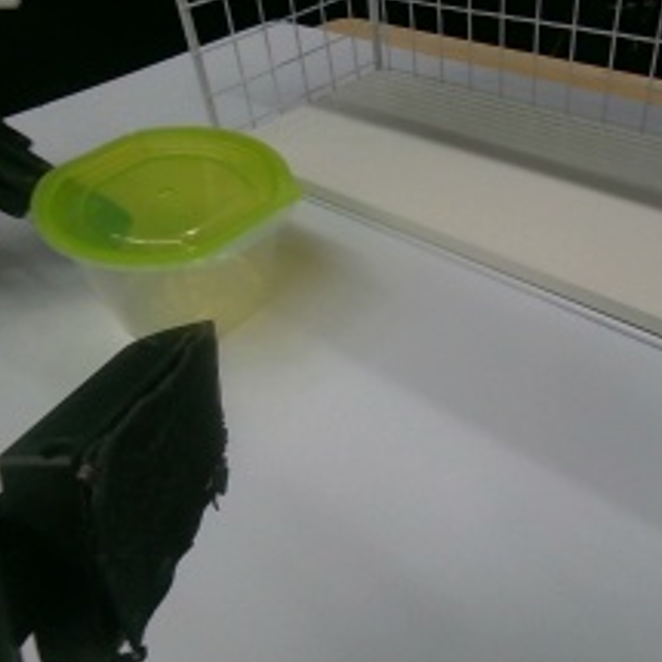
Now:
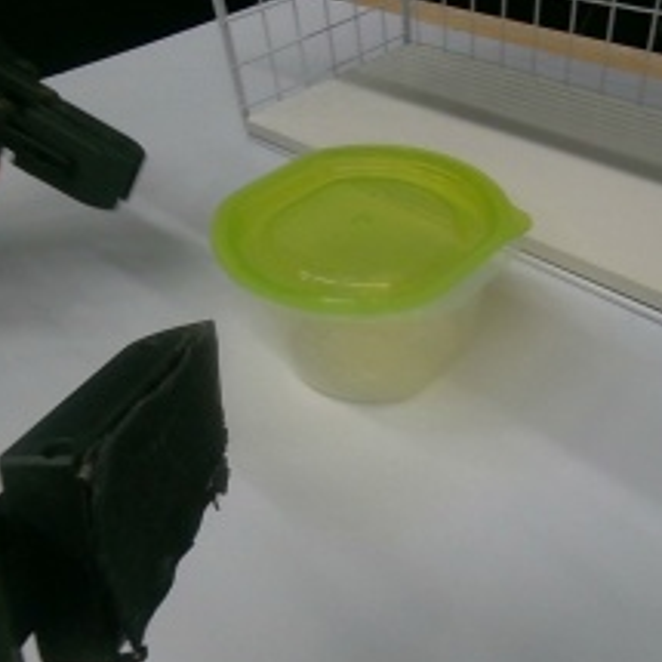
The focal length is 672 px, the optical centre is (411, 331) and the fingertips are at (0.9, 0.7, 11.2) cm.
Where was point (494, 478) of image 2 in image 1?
[467, 482]
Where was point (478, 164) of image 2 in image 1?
[445, 183]
